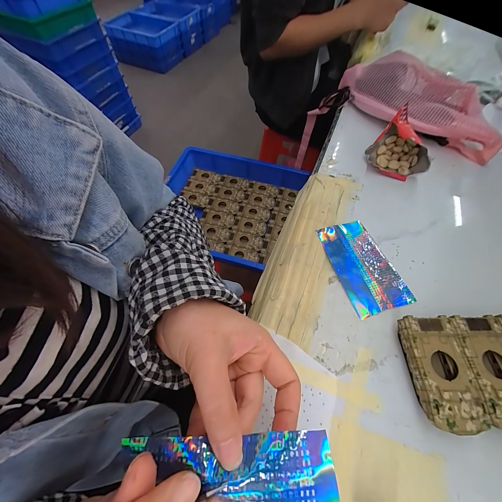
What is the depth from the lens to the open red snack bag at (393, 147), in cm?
36.3
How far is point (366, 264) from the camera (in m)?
0.28
